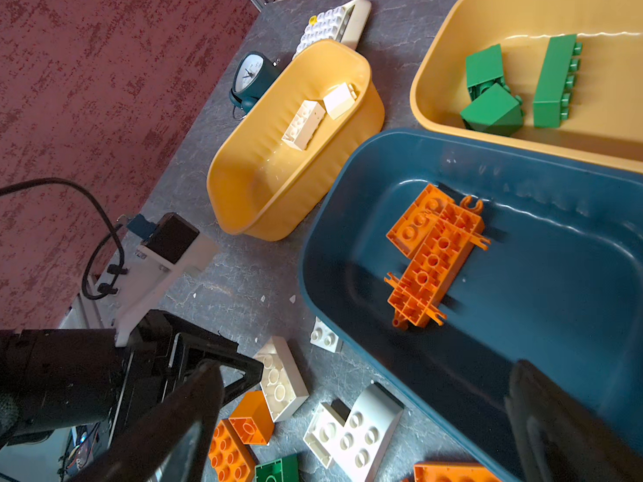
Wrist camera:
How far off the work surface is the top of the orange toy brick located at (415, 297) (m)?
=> Roughly 0.026 m.
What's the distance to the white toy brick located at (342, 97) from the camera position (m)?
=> Roughly 0.390 m.
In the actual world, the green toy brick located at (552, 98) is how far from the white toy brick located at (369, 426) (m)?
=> Roughly 0.277 m.
